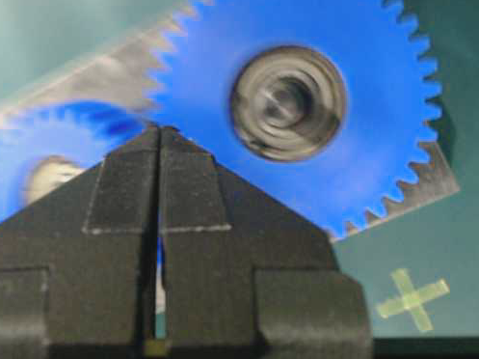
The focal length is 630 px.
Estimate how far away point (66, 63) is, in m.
0.253
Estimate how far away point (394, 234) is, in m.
0.233
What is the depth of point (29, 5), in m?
0.255
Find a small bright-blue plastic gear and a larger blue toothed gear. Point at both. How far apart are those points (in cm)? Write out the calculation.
Small bright-blue plastic gear: at (79, 131), depth: about 17.8 cm
Larger blue toothed gear: at (325, 13), depth: about 17.6 cm
Offset across the image: about 7.7 cm
Depth offset = 17.8 - 17.6 = 0.2 cm
Total distance = sqrt(offset across the image^2 + depth offset^2) = sqrt(7.7^2 + 0.2^2) = 7.7 cm
